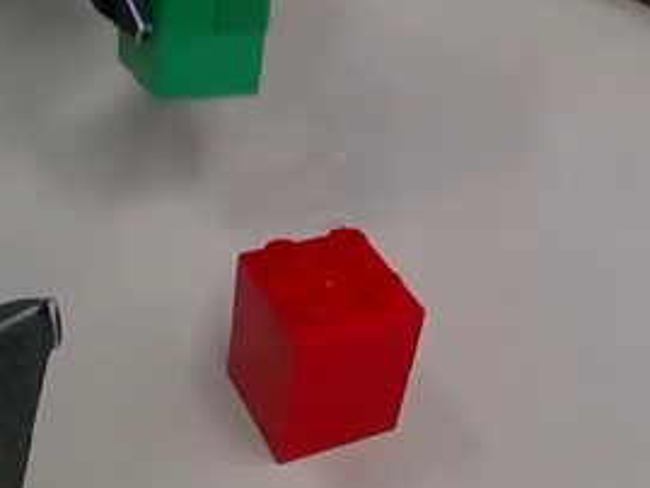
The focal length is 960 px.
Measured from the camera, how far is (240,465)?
0.20 m

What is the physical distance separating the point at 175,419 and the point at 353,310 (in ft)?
0.16

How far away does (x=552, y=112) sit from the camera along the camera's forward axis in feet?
1.15

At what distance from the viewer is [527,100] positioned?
35.4 cm

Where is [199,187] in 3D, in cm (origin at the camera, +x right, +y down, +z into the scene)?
(-3.6, -1.6, 27.5)

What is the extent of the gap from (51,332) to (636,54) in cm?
35.5

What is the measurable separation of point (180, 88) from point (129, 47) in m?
0.02

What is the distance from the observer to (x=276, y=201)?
10.85 inches

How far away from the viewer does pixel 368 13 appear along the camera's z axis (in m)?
0.40

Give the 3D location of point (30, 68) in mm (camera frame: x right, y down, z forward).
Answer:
(-97, -58, 314)

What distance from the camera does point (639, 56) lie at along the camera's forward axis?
404mm

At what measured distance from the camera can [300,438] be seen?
0.650 feet

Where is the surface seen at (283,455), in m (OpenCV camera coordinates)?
(-0.009, 0.045, 0.200)

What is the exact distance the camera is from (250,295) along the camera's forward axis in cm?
19.5

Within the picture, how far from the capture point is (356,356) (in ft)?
0.62
